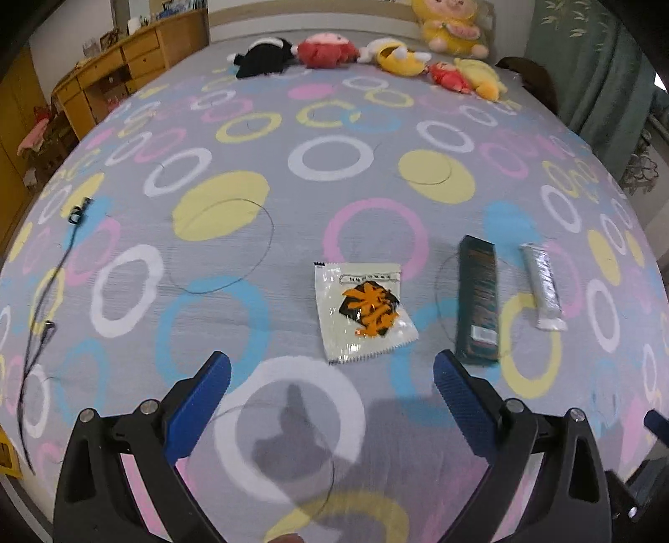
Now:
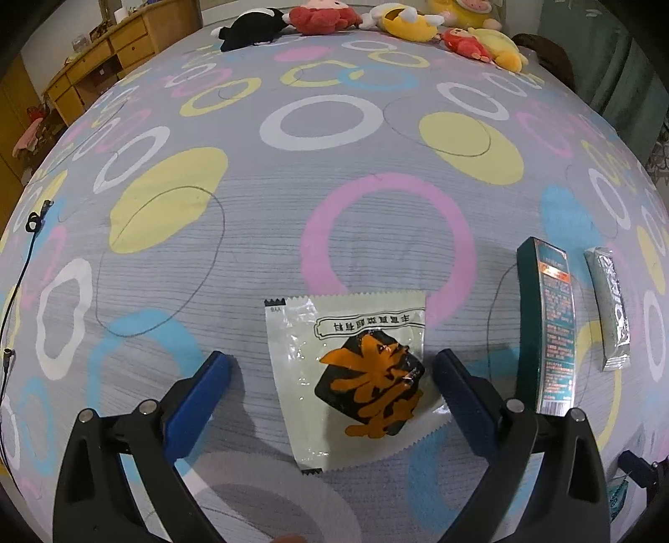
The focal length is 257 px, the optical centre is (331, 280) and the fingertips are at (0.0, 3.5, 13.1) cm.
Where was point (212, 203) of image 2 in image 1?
[261, 212]
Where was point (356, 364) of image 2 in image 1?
[361, 295]
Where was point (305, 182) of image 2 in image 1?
[323, 202]
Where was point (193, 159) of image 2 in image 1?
[240, 180]
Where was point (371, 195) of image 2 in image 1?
[364, 211]
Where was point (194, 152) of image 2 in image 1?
[239, 174]
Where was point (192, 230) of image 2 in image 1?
[249, 228]
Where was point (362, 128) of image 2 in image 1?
[359, 165]
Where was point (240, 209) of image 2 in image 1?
[282, 217]
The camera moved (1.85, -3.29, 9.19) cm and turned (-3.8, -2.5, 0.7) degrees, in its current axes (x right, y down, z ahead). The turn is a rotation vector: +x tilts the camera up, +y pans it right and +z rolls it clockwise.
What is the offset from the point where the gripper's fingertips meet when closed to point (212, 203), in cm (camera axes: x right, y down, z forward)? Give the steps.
Match in image 1: (261, 212)
Lens distortion: too large to triangulate
Estimated depth ≈ 14.9 cm
Right of the camera ≈ -7.8 cm
Down from the camera ≈ -5.0 cm
Offset = (right, down, depth) - fingertips = (-7.8, -5.0, 14.9) - (0.0, 3.5, 13.1) = (-7.8, -8.5, 1.8) cm
Between the fingers? no
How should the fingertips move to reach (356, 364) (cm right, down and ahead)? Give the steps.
Match in image 1: (361, 295)
Lens distortion: small
With the camera's turn undone = (361, 295) rotated by (3.8, 2.5, -0.7) degrees = (372, 278)
Disparity in y = 278 - 364 = -86 px
Pixels from centre = 278 - 280 = -2 px
Depth = (focal length · move down - pixels from centre · move ahead) / disparity = (257 · (-3.29) - (-2) · 9.19) / (-86) = (-845.53 - (-18.38)) / (-86) = -827.15 / (-86) = 9.6 cm
Right of the camera ≈ 1.0 cm
Down from the camera ≈ 3.3 cm
Offset = (right, down, depth) - fingertips = (1.0, 3.3, 9.6) - (0.0, 3.5, 13.1) = (1.0, -0.2, -3.5) cm
Between the fingers? maybe
